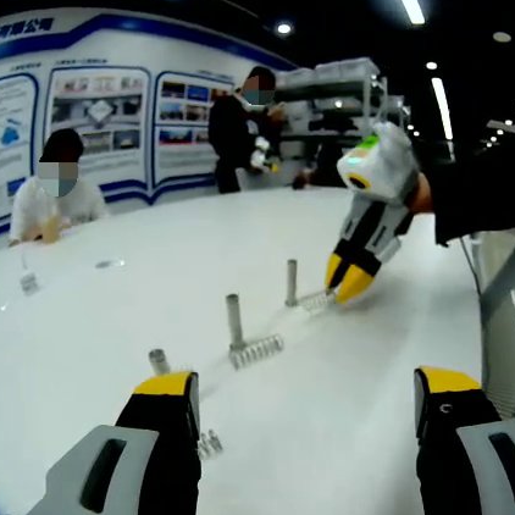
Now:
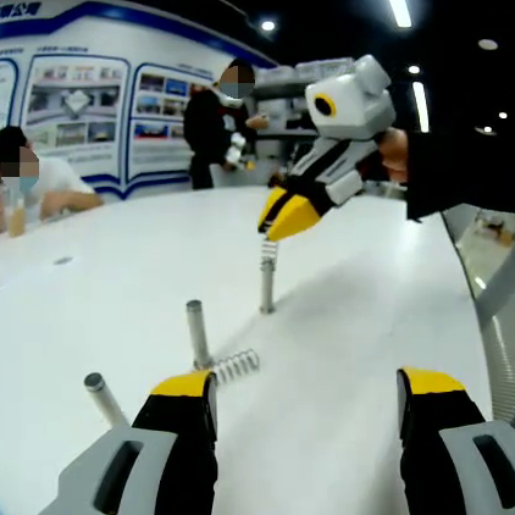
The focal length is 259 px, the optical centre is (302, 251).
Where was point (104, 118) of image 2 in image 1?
[128, 126]
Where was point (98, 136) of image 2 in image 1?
[123, 143]
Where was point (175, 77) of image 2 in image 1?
[195, 83]
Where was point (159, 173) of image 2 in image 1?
[185, 177]
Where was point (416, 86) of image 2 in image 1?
[435, 81]
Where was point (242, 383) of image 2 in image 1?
[270, 361]
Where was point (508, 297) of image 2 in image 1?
[508, 292]
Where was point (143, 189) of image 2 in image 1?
[170, 193]
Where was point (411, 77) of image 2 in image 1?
[430, 73]
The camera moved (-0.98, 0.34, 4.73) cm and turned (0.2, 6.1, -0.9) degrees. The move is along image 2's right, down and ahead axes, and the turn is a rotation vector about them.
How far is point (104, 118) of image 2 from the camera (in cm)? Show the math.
Match in image 1: (128, 126)
Lens distortion: too large to triangulate
Depth ≈ 142.2 cm
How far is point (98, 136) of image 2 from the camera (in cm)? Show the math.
Match in image 1: (123, 143)
Lens distortion: too large to triangulate
Depth ≈ 143.2 cm
